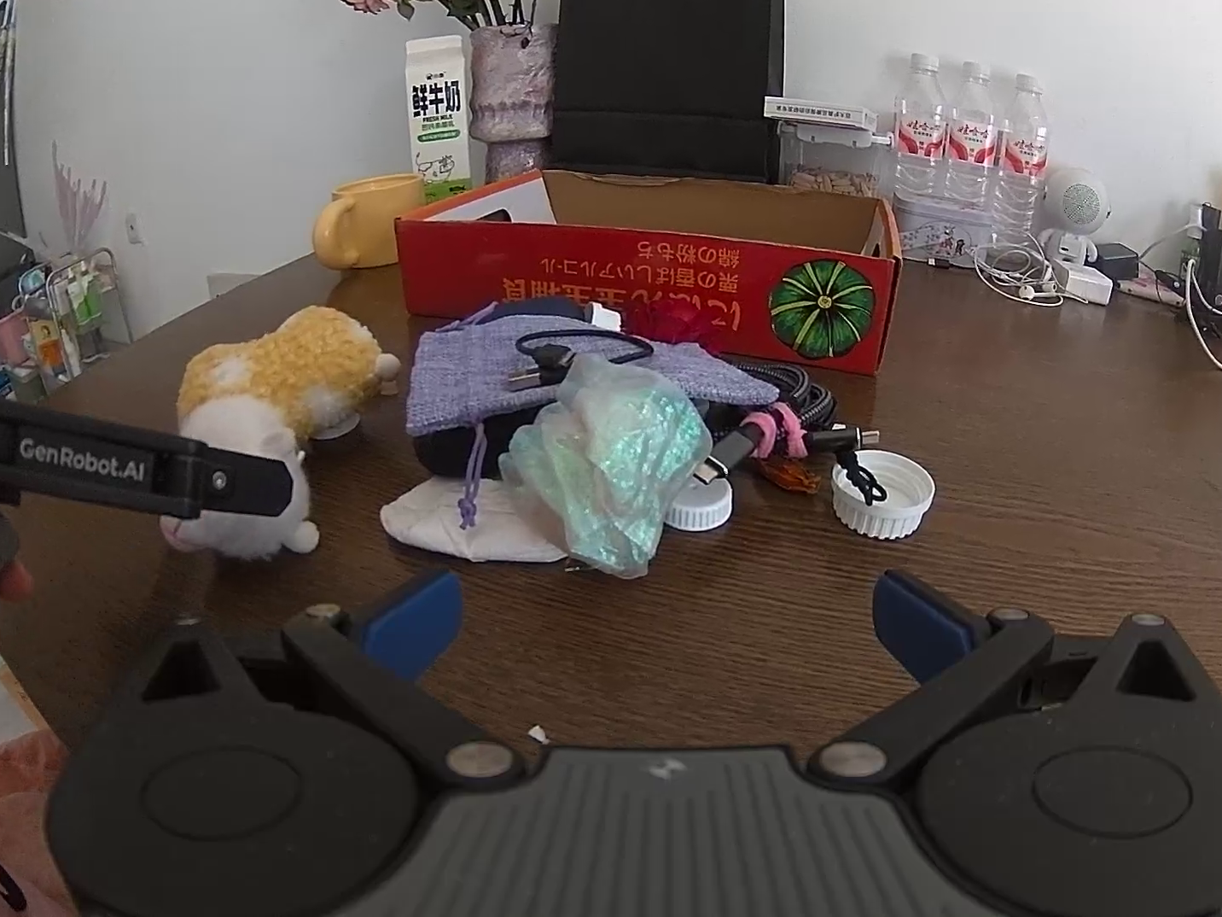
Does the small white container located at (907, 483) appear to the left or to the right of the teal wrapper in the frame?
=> Right
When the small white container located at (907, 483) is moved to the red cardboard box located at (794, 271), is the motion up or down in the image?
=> Up
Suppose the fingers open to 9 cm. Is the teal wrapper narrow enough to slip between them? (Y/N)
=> Y
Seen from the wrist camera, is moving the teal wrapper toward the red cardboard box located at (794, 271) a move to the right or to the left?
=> Right
